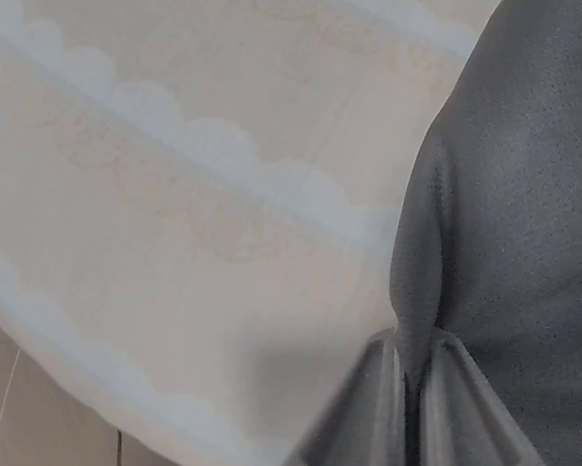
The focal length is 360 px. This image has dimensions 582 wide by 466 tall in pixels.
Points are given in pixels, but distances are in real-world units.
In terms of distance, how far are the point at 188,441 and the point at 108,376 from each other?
0.031 m

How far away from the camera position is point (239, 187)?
0.109m

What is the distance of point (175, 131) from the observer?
11.2cm

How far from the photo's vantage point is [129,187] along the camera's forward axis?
112mm

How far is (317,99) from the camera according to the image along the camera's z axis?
10.9cm

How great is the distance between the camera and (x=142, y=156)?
0.367 ft

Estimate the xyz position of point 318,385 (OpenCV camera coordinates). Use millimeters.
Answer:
(6, 44, 104)

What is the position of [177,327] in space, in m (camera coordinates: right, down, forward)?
(-0.033, 0.027, 0.109)

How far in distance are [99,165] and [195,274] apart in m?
0.046

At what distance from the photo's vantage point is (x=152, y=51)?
115mm

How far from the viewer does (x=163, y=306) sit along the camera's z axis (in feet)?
0.358

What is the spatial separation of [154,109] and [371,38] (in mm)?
75

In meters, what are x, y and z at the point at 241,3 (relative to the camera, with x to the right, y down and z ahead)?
(-0.022, -0.078, 0.114)

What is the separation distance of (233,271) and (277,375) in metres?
0.032

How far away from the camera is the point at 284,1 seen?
0.370ft

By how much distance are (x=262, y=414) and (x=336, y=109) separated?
0.308ft

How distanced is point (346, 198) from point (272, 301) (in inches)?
1.43

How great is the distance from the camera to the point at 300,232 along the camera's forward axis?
107 millimetres
